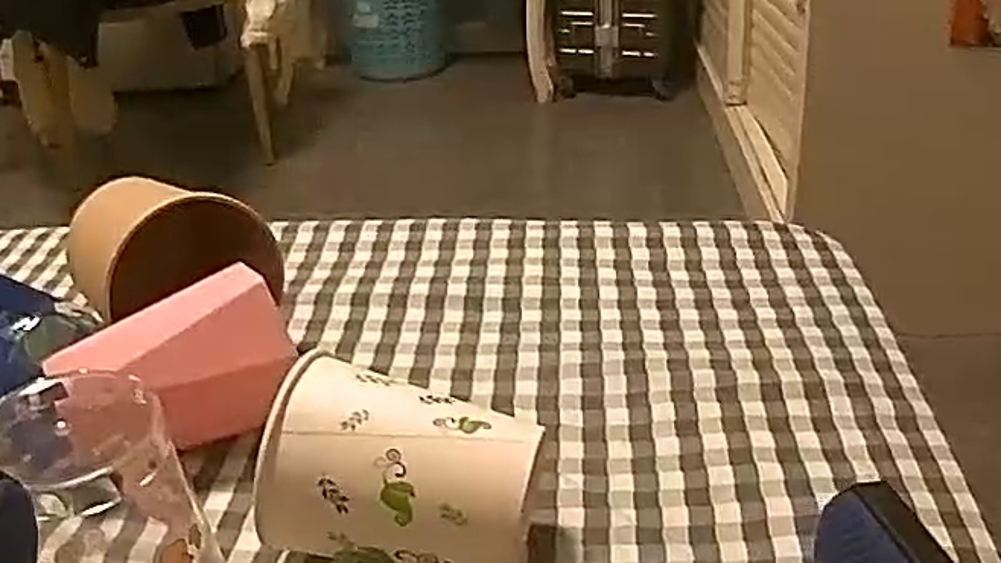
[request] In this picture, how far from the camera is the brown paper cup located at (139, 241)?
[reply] 0.392 metres
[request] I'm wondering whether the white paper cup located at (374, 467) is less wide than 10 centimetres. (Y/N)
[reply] Y
